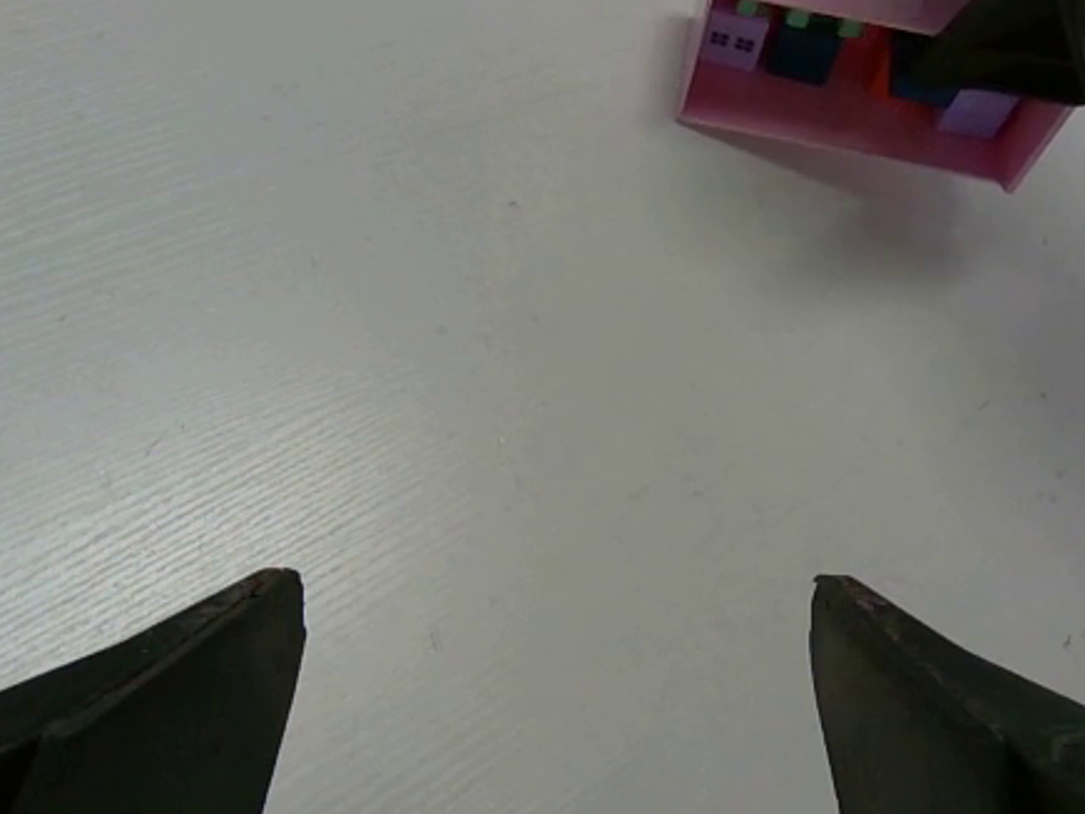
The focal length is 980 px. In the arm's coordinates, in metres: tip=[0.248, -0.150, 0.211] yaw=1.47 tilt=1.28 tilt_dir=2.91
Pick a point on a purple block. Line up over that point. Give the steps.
Purple block: pixel (979, 113)
Spot straight below the gripper: (335, 738)
Offset right in the picture ≈ 0.255 m
Offset up in the picture ≈ 0.288 m
Picture right, in the arm's axes = (cos(yaw), sin(yaw)) = (cos(1.47), sin(1.47)) = (0.101, 0.995)
Picture up, in the arm's axes = (-sin(yaw), cos(yaw)) = (-0.995, 0.101)
Move = offset right * picture right + offset up * picture up = 0.255 * (0.101, 0.995) + 0.288 * (-0.995, 0.101) = (-0.261, 0.283) m
New position = tip + move = (0.248, -0.150) + (-0.261, 0.283) = (-0.013, 0.133) m
Distance to move = sqrt((-0.261)^2 + 0.283^2) = 0.385 m
Lined up to begin with (within 0.02 m)? 0.385 >= 0.02, so no
